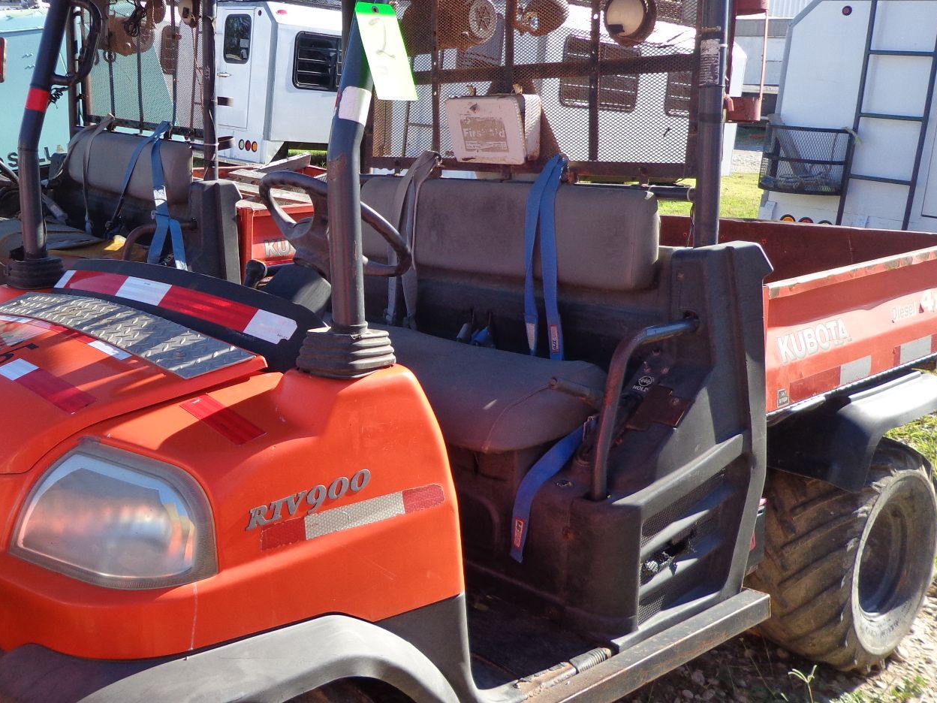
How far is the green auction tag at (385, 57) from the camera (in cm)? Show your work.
Opposite edges: (372, 2), (397, 101)
True size ≈ 20.0 cm
Size in pixels = sqrt((397 - 372)^2 + (101 - 2)^2) = 102 px
Focal length ≈ 1020 px
Depth = focal length * true size / size in pixels = 1020 * 20.0 / 102 = 200.0 cm
